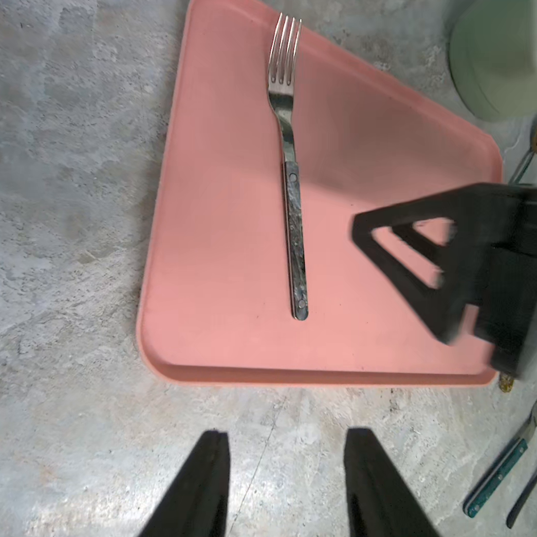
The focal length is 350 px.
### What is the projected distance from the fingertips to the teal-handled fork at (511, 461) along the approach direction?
Approx. 17.6 cm

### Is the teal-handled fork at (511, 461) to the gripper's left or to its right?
Right

